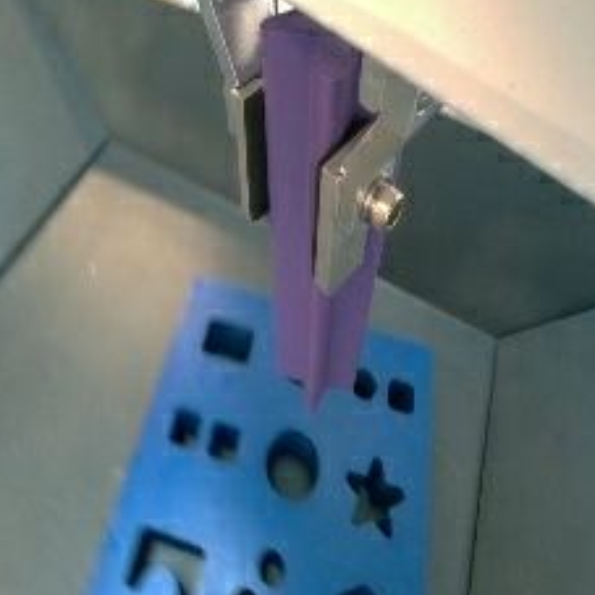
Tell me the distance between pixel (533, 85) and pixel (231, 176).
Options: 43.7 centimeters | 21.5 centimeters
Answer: 43.7 centimeters
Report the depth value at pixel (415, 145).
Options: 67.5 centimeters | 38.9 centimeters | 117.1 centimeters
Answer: 38.9 centimeters
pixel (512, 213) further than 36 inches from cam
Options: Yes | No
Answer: No
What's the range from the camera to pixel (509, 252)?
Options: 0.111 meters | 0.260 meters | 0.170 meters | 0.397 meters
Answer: 0.397 meters
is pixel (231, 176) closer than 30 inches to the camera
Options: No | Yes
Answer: Yes
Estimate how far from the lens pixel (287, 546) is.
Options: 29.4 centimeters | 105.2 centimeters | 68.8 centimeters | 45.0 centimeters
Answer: 29.4 centimeters
